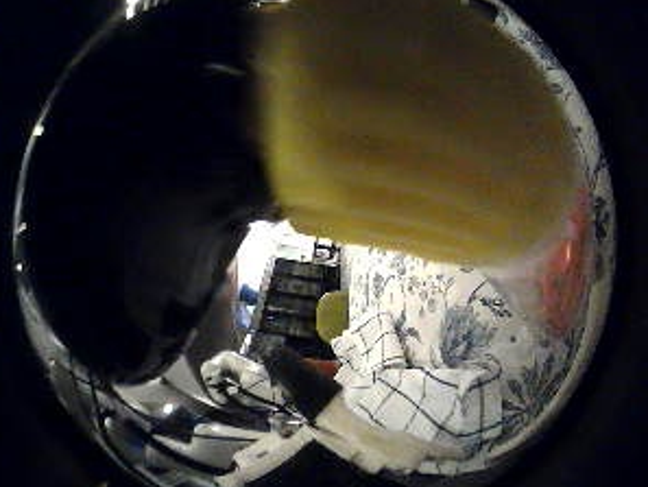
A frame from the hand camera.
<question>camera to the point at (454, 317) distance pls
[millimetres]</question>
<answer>166</answer>
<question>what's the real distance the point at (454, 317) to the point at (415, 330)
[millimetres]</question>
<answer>89</answer>
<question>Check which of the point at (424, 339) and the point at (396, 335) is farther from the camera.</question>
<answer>point at (396, 335)</answer>
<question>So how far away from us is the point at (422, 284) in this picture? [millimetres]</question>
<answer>251</answer>
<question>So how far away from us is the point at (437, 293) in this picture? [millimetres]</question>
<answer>210</answer>
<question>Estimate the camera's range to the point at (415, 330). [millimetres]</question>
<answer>237</answer>
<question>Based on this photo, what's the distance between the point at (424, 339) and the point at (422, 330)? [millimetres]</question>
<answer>15</answer>
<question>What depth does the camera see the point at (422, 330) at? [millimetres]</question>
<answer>221</answer>
